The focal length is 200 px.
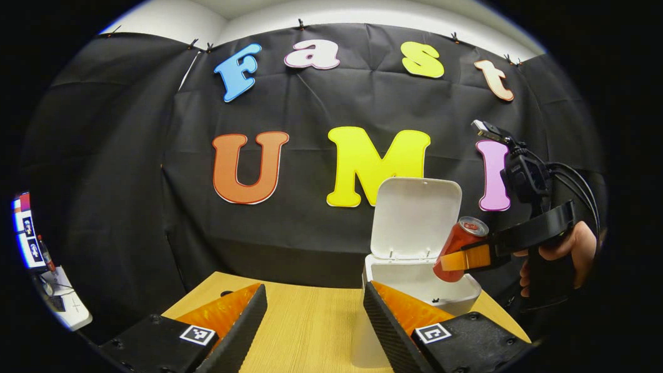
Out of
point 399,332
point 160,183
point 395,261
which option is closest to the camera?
point 399,332

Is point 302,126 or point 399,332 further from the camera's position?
point 302,126

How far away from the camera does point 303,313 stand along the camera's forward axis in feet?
1.428

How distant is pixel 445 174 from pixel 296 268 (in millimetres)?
638

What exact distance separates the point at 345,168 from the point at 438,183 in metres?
0.332

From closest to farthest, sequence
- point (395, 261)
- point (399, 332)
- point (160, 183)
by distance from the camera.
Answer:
point (399, 332)
point (395, 261)
point (160, 183)

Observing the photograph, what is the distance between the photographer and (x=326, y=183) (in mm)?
628

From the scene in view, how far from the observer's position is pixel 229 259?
63.0 cm

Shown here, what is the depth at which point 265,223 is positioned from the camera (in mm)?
623

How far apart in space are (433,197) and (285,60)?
753mm

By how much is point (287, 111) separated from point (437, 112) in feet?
1.757

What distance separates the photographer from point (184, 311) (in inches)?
12.75

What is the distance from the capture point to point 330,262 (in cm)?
61.6

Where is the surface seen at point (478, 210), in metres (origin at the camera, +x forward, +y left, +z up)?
(0.569, -0.526, -0.081)

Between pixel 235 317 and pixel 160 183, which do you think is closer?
pixel 235 317

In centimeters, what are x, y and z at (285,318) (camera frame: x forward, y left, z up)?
(40.5, 11.5, -39.1)

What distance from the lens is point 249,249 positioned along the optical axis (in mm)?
624

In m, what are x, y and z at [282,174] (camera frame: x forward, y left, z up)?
(0.630, 0.158, 0.048)

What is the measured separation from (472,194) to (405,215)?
1.366 feet

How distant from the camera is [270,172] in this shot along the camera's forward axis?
2.066 feet

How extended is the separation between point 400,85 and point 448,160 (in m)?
0.348

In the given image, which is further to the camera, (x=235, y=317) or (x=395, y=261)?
(x=395, y=261)

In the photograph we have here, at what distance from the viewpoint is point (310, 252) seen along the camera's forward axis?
0.617 metres
